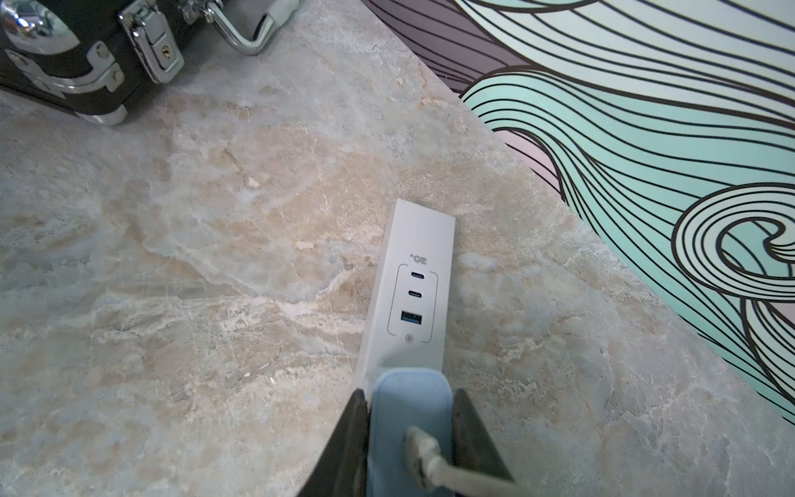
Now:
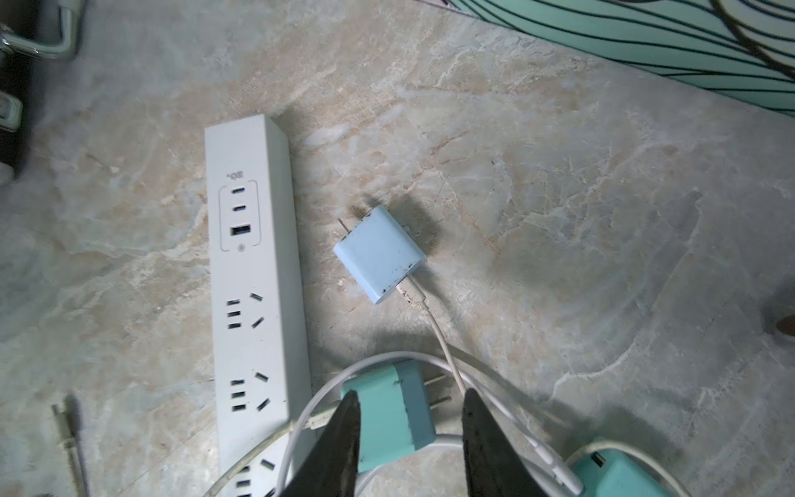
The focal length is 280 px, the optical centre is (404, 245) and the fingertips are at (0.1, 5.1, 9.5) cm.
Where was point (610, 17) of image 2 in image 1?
[679, 281]
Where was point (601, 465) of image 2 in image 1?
out of view
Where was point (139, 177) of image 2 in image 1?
[280, 204]
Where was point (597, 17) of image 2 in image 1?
[670, 276]
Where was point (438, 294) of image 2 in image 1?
[555, 469]
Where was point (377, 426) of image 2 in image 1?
out of view
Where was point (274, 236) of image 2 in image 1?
[444, 341]
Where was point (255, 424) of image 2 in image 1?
out of view
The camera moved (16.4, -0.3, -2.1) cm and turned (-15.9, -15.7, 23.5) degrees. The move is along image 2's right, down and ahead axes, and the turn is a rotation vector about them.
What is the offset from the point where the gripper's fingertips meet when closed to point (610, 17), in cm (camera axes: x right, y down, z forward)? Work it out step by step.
Match in image 1: (679, 281)
Lens distortion: small
With the camera's turn undone = (679, 281) rotated by (15.9, 15.7, -23.5) degrees = (894, 6)
Shift in x = 894 − 610 = 284 px
Pixels from centre = 894 − 404 = 490 px
Depth = (focal length × move right − pixels from centre × move ahead) ÷ shift = (280 × 16.4 − 490 × (-2.1)) ÷ 284 = (4592 − (-1029)) ÷ 284 = 5621 ÷ 284 = 19.8 cm
Right of the camera ≈ 14.6 cm
Down from the camera ≈ -15.2 cm
Offset = (right, down, depth) − fingertips = (14.6, -15.2, 19.8) − (0.1, 5.1, 9.5) = (14.5, -20.3, 10.3) cm
Between the fingers? no
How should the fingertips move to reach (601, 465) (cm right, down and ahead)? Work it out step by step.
Match in image 1: out of view, so can't triangulate
Estimated depth ≈ 15.4 cm
Right of the camera ≈ 10.8 cm
Down from the camera ≈ 11.3 cm
Offset = (right, down, depth) − fingertips = (10.8, 11.3, 15.4) − (0.1, 5.1, 9.5) = (10.7, 6.2, 5.9) cm
Between the fingers? no
